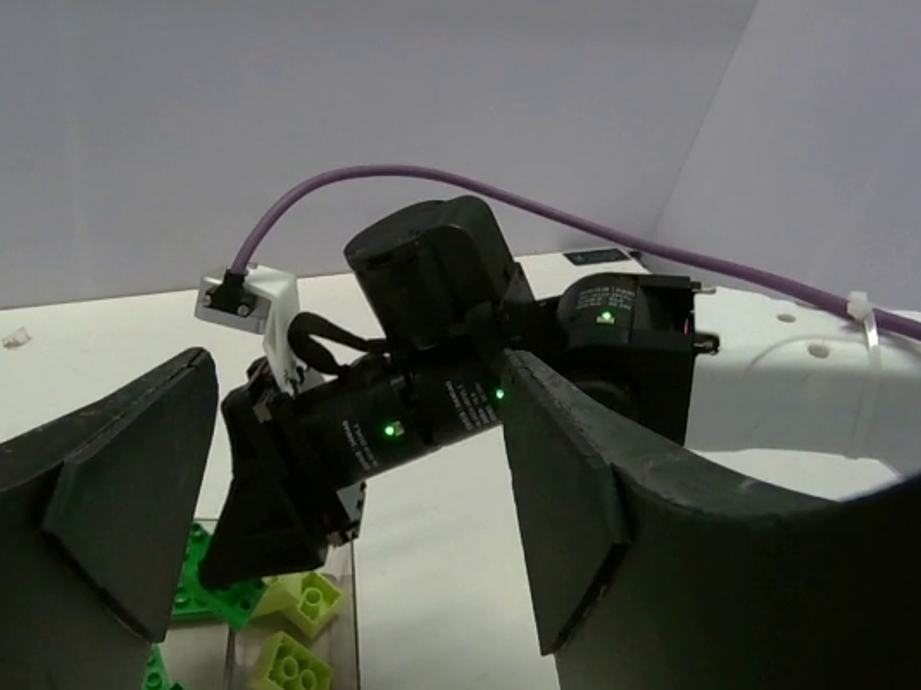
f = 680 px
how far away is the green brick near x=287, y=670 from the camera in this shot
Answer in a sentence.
The camera is 43.8 cm from the green brick near x=287, y=670.
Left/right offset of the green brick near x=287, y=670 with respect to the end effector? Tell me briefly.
Probably 5.5 cm left.
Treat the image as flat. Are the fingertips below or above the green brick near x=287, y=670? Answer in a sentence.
The fingertips appear above the green brick near x=287, y=670 in the image.
